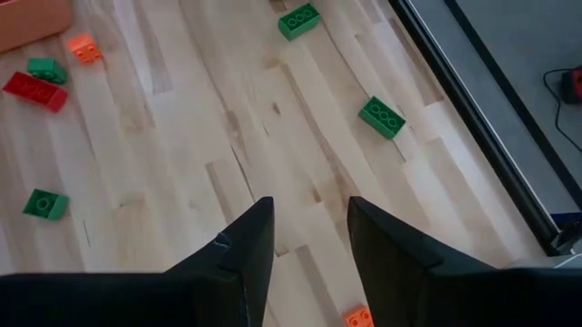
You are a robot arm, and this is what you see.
Operator: Tell me: the spot at pixel (x=509, y=172) or the spot at pixel (x=577, y=167), which is nearer the camera?
[1] the spot at pixel (x=509, y=172)
[2] the spot at pixel (x=577, y=167)
Robot: 1
Operator: Is the spot at pixel (x=306, y=250) set back farther from the camera than the spot at pixel (x=449, y=115)?
[1] Yes
[2] No
Robot: 2
Operator: What distance separates the spot at pixel (x=577, y=167) from the spot at pixel (x=449, y=115)?
[1] 2285 millimeters
[2] 999 millimeters
[3] 1511 millimeters
[4] 661 millimeters
Robot: 3
Operator: From the camera, how far is the spot at pixel (x=502, y=205)?
[1] 442 millimeters
[2] 813 millimeters
Robot: 1
Operator: Can you tell how far the spot at pixel (x=175, y=74) is from the camera?
[1] 448 millimeters
[2] 214 millimeters
[3] 1959 millimeters
[4] 936 millimeters
Robot: 1
Operator: Find the depth of the spot at pixel (x=519, y=223).
[1] 744 millimeters
[2] 437 millimeters
Robot: 2
Operator: Tell me the distance between the spot at pixel (x=175, y=74) and the spot at pixel (x=519, y=223).
[1] 564 millimeters
[2] 1145 millimeters
[3] 2325 millimeters
Robot: 1
Operator: Calculate the distance from the spot at pixel (x=306, y=250) to the spot at pixel (x=502, y=205).
[1] 306 millimeters
[2] 668 millimeters
[3] 140 millimeters
[4] 64 millimeters
Robot: 1
